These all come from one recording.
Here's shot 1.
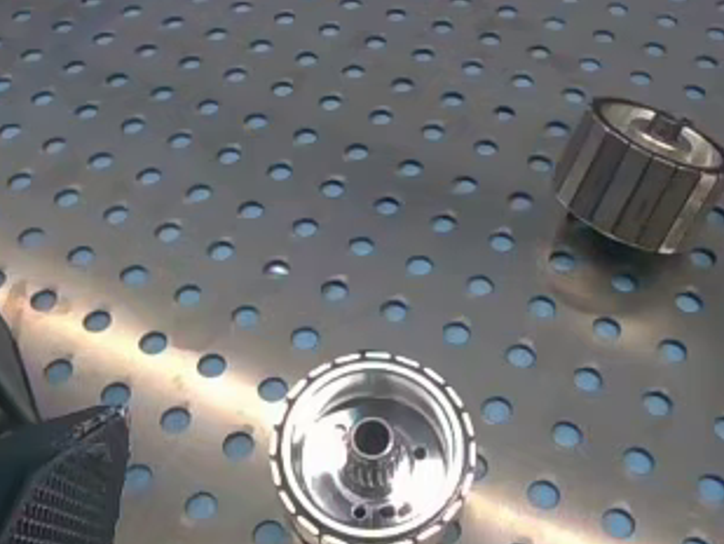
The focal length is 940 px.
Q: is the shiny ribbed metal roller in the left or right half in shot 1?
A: right
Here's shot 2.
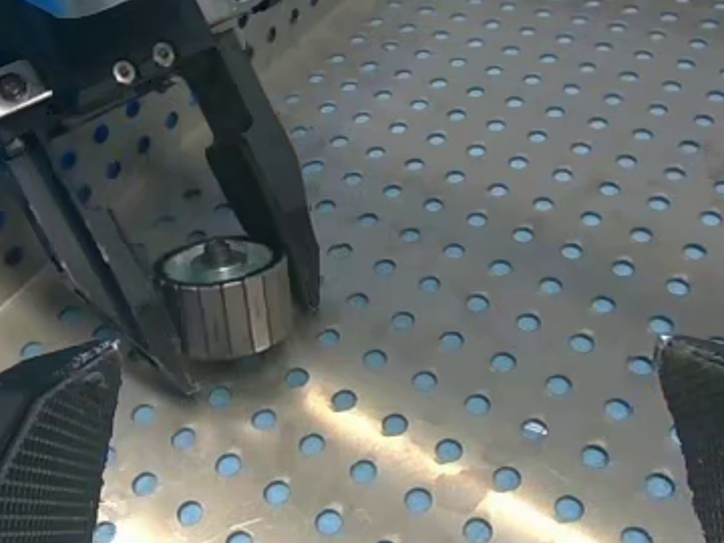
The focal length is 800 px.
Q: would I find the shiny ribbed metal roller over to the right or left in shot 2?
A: left
